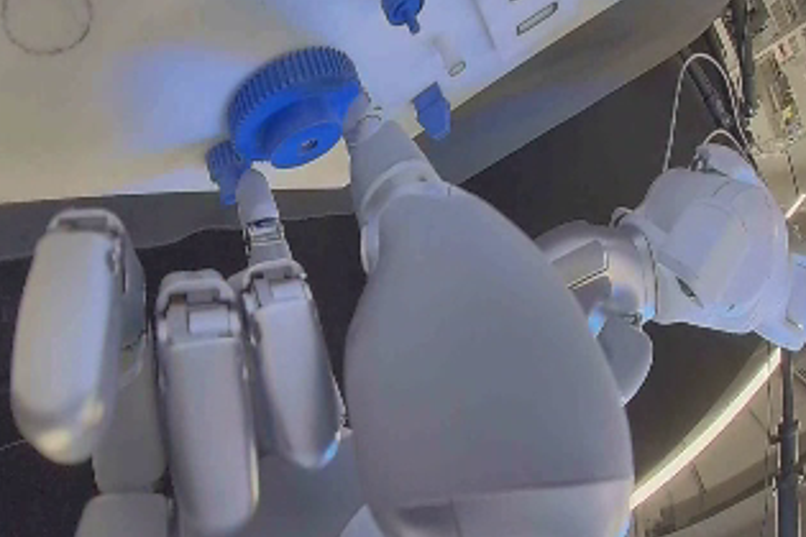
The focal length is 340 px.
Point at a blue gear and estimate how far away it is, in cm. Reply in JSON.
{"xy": [285, 113], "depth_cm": 13.2}
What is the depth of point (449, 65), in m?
0.153
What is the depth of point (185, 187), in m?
0.181
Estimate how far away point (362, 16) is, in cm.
12.1
